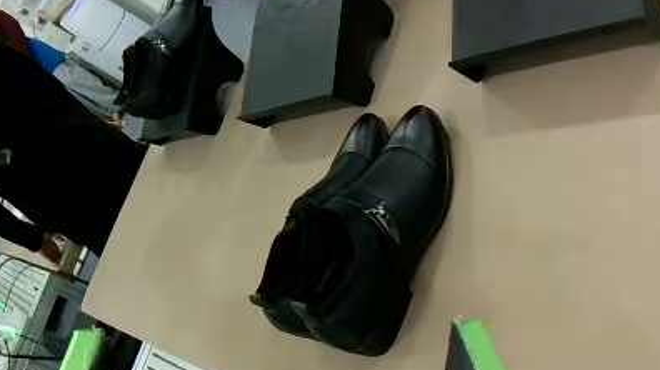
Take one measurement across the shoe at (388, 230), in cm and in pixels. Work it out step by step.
Real span: about 11.4 cm
Edges: (323, 203), (428, 247)
Span in pixels = sqrt((428 - 323)^2 + (247 - 203)^2) = 114 px
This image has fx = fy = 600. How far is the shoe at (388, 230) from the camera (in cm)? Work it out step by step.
Distance from the camera = focal length * real span / span in pixels = 600 * 11.4 / 114 = 60.0 cm
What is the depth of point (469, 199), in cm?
57.0
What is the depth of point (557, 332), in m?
0.430
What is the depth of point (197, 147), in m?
1.143
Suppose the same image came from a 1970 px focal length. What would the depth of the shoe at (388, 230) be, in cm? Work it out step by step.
Distance from the camera = focal length * real span / span in pixels = 1970 * 11.4 / 114 = 197.0 cm
